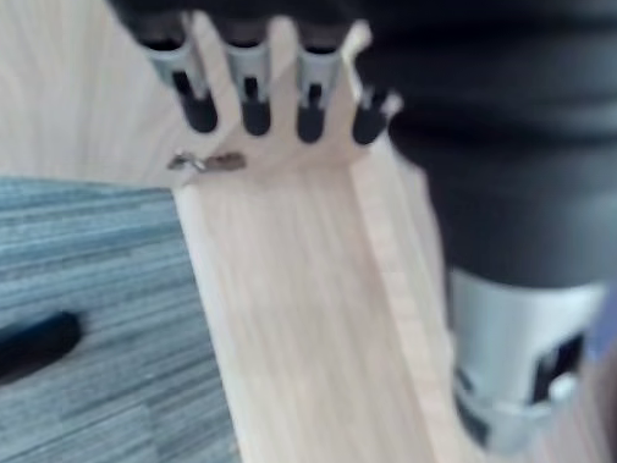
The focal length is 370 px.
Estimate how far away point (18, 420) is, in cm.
46.4
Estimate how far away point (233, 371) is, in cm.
56.6
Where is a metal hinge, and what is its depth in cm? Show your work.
Position in the image: (230, 161)
Edge pixels: (170, 161), (246, 163)
Span in pixels = √((246 − 170)² + (163 − 161)²) = 76 px
Actual span ≈ 10.2 cm
Distance = focal length × actual span / span in pixels = 370 × 10.2 / 76 = 49.7 cm
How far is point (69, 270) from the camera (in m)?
0.528
